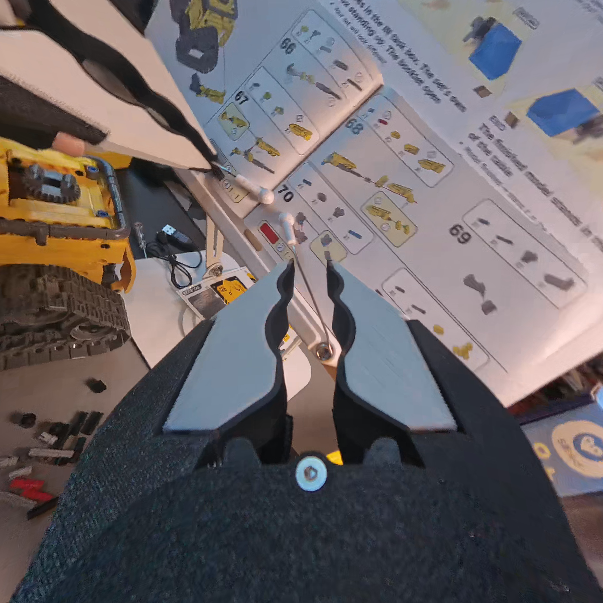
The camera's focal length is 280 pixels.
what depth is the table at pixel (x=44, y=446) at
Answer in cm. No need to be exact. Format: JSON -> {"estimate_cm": 21}
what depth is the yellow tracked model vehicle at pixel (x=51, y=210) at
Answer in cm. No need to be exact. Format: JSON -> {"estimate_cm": 18}
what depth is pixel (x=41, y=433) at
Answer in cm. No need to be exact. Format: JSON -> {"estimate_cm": 21}
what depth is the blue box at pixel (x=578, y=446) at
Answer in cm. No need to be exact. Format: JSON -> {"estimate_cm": 24}
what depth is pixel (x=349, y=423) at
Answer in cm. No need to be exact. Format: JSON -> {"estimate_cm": 7}
